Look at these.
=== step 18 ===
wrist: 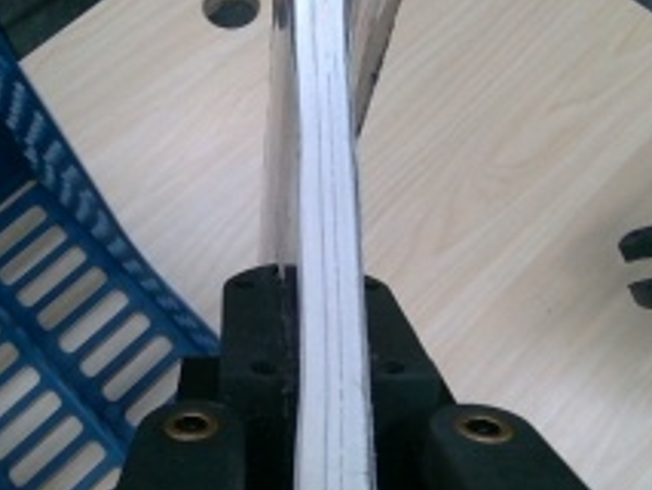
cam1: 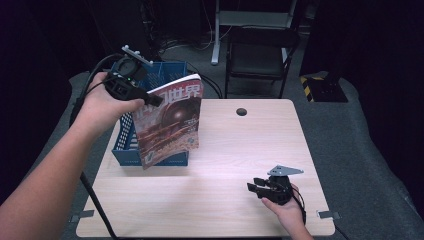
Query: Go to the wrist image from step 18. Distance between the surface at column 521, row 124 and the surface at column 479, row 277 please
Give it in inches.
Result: 5.5 in
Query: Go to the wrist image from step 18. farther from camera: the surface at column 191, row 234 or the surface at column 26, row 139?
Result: the surface at column 191, row 234
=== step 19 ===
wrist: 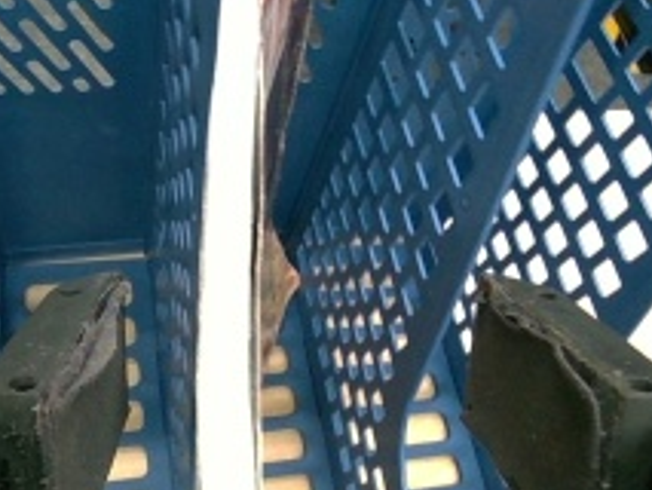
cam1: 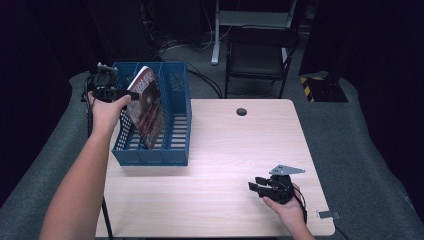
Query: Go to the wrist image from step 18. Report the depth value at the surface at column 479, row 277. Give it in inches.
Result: 19.9 in
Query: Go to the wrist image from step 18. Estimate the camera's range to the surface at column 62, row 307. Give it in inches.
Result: 18.3 in
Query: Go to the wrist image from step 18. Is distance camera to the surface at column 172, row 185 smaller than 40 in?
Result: yes
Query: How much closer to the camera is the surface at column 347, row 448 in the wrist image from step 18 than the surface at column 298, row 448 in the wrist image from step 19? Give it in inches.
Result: 11.0 in
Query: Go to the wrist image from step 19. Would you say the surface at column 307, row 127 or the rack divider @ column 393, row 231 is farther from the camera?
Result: the surface at column 307, row 127
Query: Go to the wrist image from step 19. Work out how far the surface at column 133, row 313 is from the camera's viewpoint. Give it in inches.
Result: 14.2 in
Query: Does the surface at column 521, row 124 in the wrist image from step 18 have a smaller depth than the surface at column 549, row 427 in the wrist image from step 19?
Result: no
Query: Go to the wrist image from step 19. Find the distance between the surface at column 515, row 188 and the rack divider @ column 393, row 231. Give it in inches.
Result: 3.7 in
